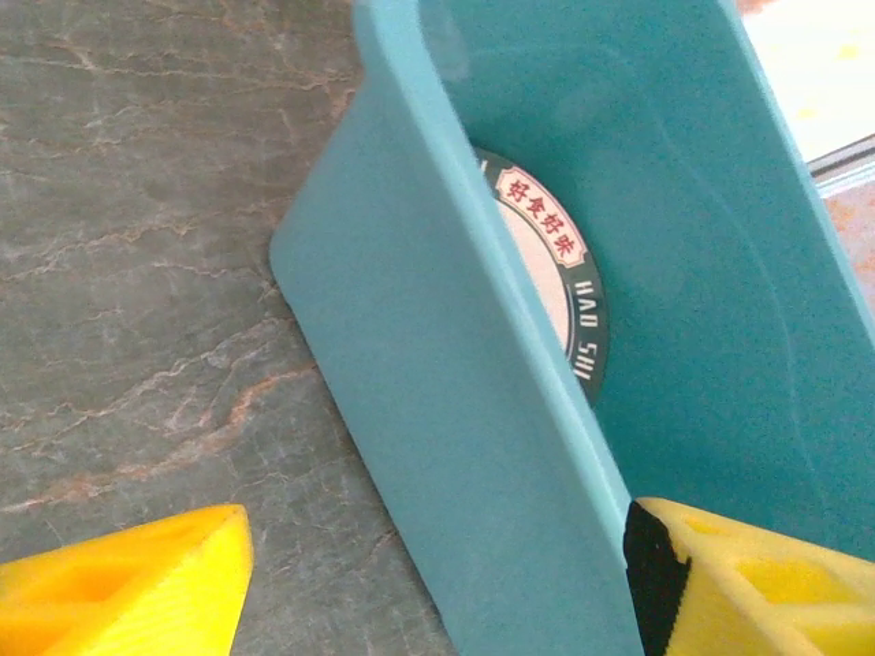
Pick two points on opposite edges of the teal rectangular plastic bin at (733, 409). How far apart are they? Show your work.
Physical span ≈ 26.0 cm
Edges: (336, 400), (815, 194)
Span in pixels = √((815 - 336)² + (400 - 194)²) = 521 px
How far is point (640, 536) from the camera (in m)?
0.09
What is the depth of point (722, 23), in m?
0.25
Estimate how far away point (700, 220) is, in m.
0.30
